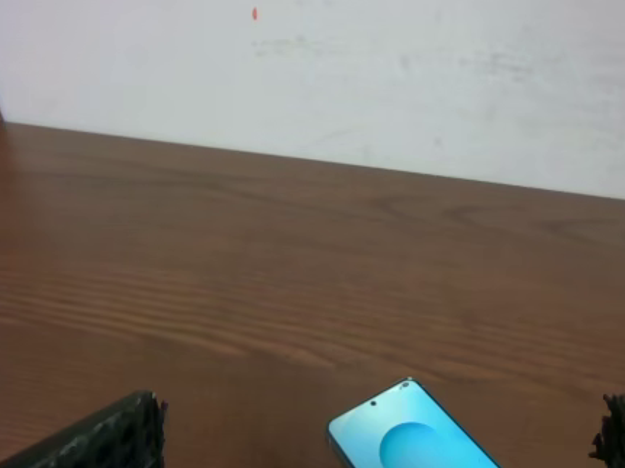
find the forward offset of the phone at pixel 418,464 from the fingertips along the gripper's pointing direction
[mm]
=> Approximately 109 mm.
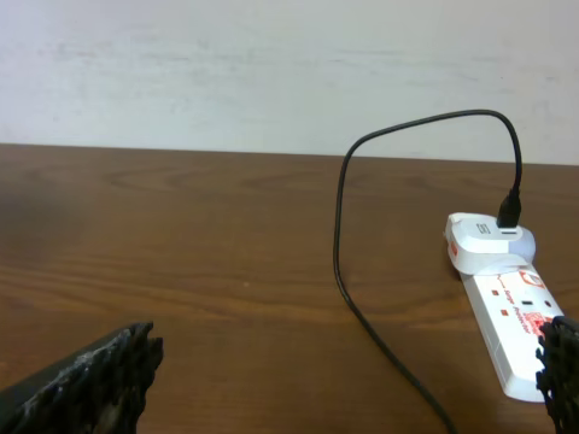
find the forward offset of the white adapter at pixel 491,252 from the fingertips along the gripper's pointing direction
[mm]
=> Approximately 214 mm.
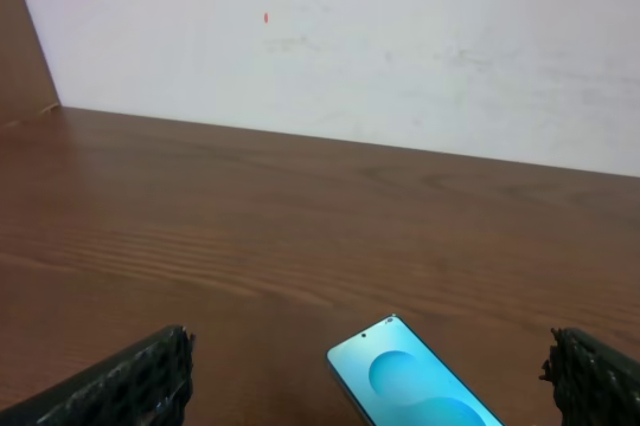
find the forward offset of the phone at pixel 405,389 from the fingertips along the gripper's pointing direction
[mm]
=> Approximately 106 mm.
